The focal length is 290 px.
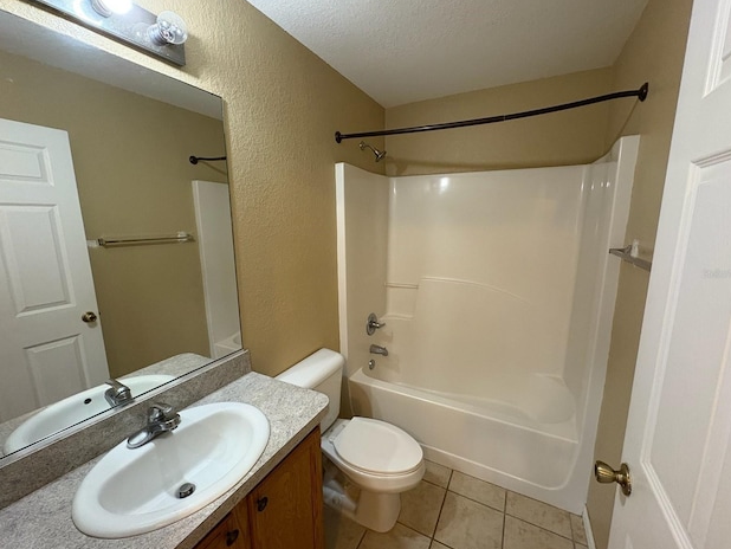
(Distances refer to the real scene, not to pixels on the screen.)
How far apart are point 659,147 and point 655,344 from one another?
2.65 feet

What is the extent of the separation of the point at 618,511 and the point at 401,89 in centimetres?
217

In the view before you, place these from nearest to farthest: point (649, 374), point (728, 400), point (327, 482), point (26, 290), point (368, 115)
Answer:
point (728, 400), point (649, 374), point (26, 290), point (327, 482), point (368, 115)

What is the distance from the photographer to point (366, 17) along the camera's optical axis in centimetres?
122

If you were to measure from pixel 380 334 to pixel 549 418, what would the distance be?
3.96ft

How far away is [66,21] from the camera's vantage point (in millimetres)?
758

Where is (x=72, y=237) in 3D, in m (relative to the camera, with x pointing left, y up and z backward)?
(0.81, 0.10, -0.82)

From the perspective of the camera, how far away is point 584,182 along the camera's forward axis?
174 cm

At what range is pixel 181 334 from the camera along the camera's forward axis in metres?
1.10

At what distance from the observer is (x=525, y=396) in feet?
6.41

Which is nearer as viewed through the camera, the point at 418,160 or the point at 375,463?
the point at 375,463

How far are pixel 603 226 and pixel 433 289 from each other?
43.1 inches

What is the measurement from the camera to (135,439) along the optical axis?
2.87 ft

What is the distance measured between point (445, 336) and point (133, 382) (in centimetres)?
185

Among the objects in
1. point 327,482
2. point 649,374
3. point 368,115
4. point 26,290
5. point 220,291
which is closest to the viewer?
point 649,374

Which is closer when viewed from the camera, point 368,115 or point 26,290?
point 26,290

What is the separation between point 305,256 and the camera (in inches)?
60.4

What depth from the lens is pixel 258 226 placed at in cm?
127

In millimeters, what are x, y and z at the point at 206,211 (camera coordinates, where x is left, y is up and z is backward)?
(601, 240, -1121)

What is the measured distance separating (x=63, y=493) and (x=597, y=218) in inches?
90.3

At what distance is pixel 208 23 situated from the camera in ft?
3.38

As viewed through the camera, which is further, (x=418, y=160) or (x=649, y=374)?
(x=418, y=160)

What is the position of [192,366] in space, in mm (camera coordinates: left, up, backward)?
(648, -343, -1111)
